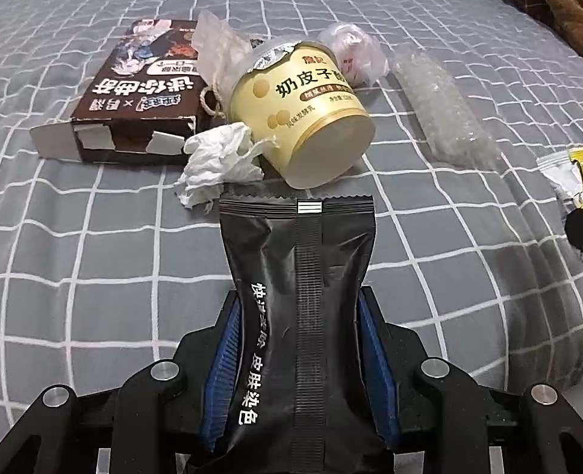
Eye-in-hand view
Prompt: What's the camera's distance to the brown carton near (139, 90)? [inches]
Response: I'd say 8.8 in.

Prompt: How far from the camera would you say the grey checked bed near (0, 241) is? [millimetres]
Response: Roughly 181 mm from the viewpoint.

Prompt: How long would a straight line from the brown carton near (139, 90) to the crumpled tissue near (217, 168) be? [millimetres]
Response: Straight line: 96 mm.

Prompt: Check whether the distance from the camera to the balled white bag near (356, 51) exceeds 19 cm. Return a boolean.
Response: true

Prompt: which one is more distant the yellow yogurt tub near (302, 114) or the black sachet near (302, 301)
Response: Looks like the yellow yogurt tub.

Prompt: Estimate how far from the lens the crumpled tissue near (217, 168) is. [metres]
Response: Around 0.192 m.

